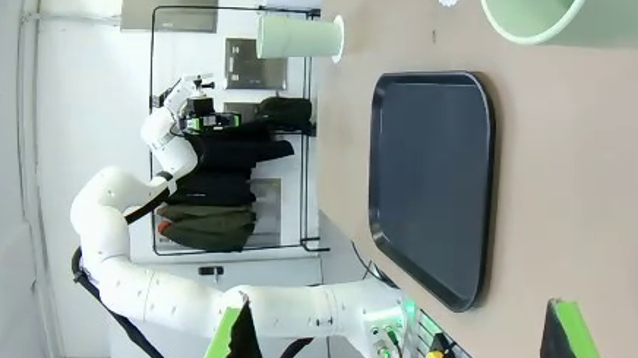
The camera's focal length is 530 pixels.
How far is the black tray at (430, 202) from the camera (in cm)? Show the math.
True span ≈ 26.6 cm
Opposite edges: (428, 290), (434, 73)
Span in pixels = √((434 − 428)² + (290 − 73)²) = 217 px
Depth = focal length × true span / span in pixels = 530 × 26.6 / 217 = 65.0 cm
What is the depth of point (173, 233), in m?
3.92
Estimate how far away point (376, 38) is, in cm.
83.2
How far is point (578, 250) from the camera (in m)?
0.41
